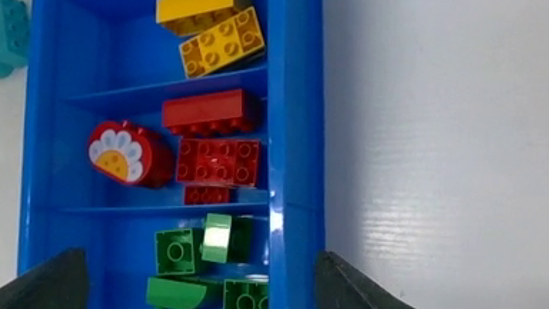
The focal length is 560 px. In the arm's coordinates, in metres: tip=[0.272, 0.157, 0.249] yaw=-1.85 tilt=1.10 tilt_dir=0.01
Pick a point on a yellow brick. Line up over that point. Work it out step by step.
Yellow brick: pixel (189, 10)
Where the gripper would land: (399, 273)
Offset right in the picture ≈ -0.127 m
Offset up in the picture ≈ 0.185 m
Picture right, in the arm's axes = (cos(yaw), sin(yaw)) = (cos(-1.85), sin(-1.85)) = (-0.276, -0.961)
Picture up, in the arm's axes = (-sin(yaw), cos(yaw)) = (0.961, -0.276)
Move = offset right * picture right + offset up * picture up = -0.127 * (-0.276, -0.961) + 0.185 * (0.961, -0.276) = (0.213, 0.071) m
New position = tip + move = (0.272, 0.157) + (0.213, 0.071) = (0.485, 0.228) m
Distance to move = sqrt(0.213^2 + 0.071^2) = 0.225 m
Lined up before moving (within 0.02 m)? 0.225 >= 0.02, so no
